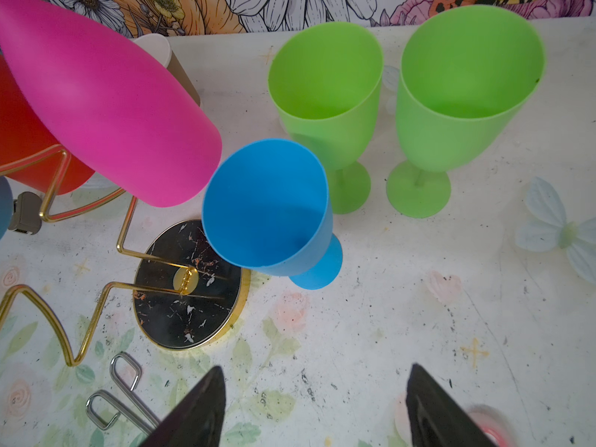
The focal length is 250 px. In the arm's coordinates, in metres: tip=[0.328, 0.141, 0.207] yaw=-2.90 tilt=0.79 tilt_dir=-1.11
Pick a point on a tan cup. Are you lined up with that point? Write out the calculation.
Tan cup: pixel (152, 42)
Going straight down, the gripper lands at: (350, 338)
Offset right in the picture ~ -0.246 m
Offset up in the picture ~ 0.359 m
Picture right, in the arm's axes = (cos(yaw), sin(yaw)) = (cos(-2.90), sin(-2.90)) = (-0.971, -0.239)
Picture up, in the arm's axes = (-sin(yaw), cos(yaw)) = (0.239, -0.971)
Move = offset right * picture right + offset up * picture up = -0.246 * (-0.971, -0.239) + 0.359 * (0.239, -0.971) = (0.325, -0.290) m
New position = tip + move = (0.328, 0.141) + (0.325, -0.290) = (0.653, -0.149) m
Length of the move = sqrt(0.325**2 + (-0.290)**2) = 0.436 m
Lined up (within 0.02 m)? 0.436 >= 0.02, so no
